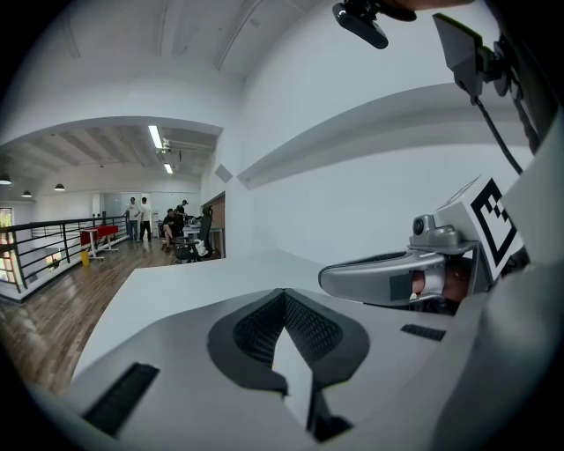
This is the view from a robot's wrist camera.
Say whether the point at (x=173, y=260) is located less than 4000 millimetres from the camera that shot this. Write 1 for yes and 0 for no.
1
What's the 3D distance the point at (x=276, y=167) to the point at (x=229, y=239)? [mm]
1070
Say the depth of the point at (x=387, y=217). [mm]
481
